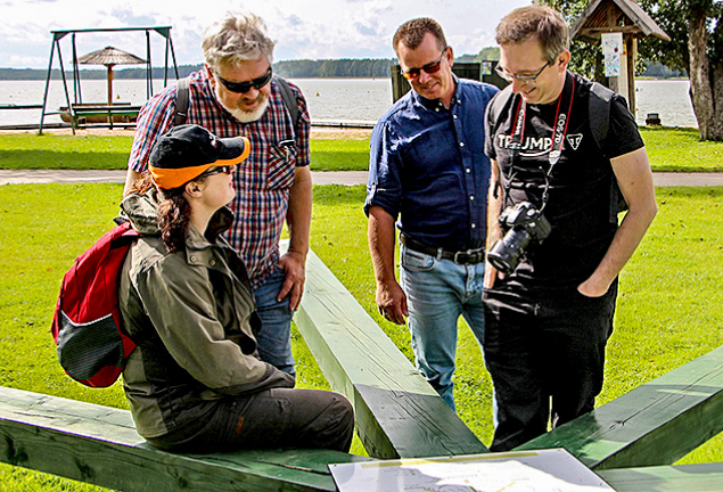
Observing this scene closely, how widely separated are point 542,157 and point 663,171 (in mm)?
13641

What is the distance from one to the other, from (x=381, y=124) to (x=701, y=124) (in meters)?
19.1

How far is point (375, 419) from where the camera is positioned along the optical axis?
2.90 meters

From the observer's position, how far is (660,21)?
20.4m

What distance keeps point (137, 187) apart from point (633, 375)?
3675 mm

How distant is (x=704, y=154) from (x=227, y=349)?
17487 millimetres

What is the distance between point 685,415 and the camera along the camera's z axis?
2.84m

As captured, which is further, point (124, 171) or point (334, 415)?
point (124, 171)

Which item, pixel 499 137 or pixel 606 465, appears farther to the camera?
pixel 499 137

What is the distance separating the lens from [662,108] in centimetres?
6202

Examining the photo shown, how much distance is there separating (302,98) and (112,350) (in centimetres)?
146

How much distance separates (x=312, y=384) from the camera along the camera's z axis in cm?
537

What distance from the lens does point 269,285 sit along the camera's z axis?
3.49 m

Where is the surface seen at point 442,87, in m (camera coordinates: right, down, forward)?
(0.34, -0.67, 3.65)

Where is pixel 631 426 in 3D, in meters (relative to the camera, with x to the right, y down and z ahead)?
(0.87, 0.58, 2.76)

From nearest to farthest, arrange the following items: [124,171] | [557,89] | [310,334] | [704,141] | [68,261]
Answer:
1. [557,89]
2. [310,334]
3. [68,261]
4. [124,171]
5. [704,141]

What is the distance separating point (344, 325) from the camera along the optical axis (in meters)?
3.91

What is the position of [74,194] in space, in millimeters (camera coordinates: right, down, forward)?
(-4262, -769, 12913)

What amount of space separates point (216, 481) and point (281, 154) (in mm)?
1371

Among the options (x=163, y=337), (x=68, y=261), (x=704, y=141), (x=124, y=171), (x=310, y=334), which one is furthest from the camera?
(x=704, y=141)

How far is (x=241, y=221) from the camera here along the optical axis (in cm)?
331

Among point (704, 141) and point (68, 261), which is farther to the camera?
point (704, 141)

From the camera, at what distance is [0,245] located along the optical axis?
9424 mm
